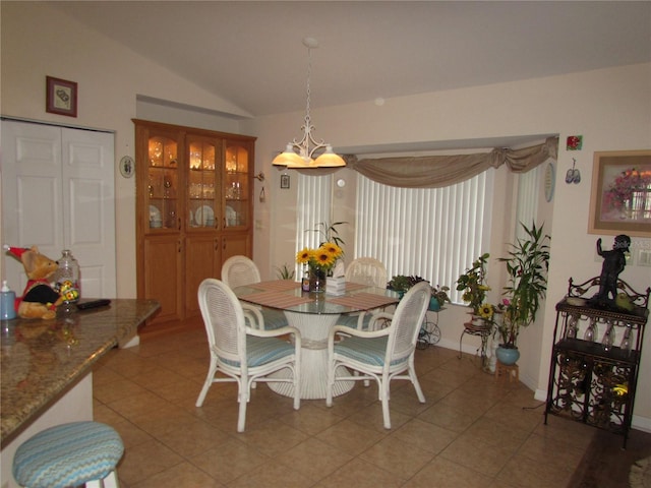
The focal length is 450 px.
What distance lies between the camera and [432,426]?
2.99 m

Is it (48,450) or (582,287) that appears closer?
(48,450)

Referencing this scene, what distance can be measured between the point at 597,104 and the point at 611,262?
43.3 inches

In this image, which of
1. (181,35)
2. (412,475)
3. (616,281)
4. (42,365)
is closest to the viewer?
(42,365)

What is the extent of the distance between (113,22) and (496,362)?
14.1 feet

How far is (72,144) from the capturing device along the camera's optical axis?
3.87m

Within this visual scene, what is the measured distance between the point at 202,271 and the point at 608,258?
3.84m

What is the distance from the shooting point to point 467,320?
4.46 meters

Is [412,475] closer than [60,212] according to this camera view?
Yes

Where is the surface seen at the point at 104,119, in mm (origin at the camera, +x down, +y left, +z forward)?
(-1121, 1991, 4031)

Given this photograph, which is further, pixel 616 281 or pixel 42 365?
pixel 616 281

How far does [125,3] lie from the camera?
3.36 meters

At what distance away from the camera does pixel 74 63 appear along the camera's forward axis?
12.5ft

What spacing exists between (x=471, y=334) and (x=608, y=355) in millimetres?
1489

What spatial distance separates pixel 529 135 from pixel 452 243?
141 cm

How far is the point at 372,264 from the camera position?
4.09 metres

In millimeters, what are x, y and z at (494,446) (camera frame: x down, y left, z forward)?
(1247, -1040, 2752)

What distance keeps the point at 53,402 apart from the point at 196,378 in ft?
5.85

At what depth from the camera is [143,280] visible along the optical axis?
4.47 metres

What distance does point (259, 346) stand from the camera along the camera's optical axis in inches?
120

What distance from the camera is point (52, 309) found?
1.97 meters

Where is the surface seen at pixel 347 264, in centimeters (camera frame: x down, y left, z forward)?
(25, -26, 531)

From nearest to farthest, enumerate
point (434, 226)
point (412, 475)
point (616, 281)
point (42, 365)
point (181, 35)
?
point (42, 365)
point (412, 475)
point (616, 281)
point (181, 35)
point (434, 226)
